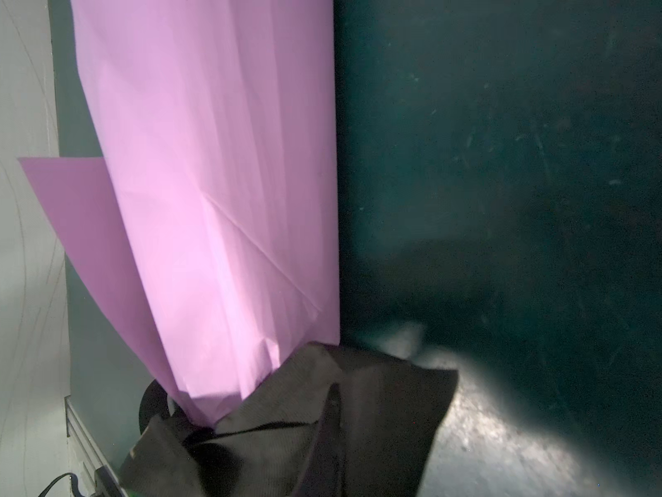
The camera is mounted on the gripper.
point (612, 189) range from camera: 78mm
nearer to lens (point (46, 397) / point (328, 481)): point (328, 481)
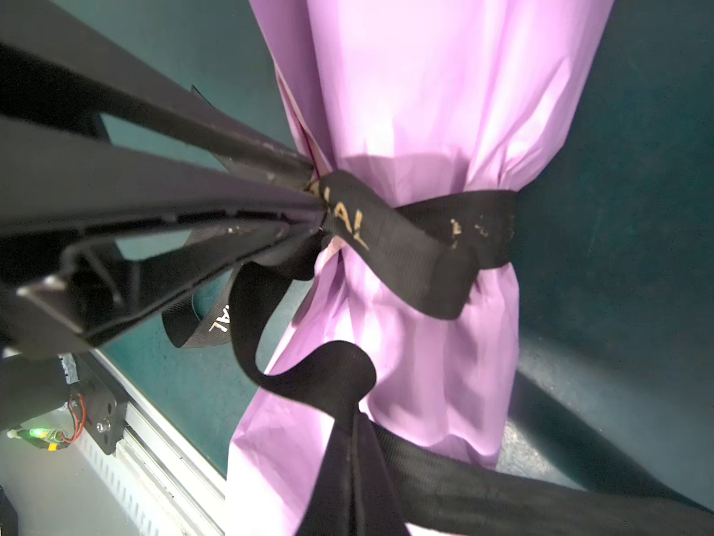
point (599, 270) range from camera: 122mm
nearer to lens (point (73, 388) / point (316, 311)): point (316, 311)
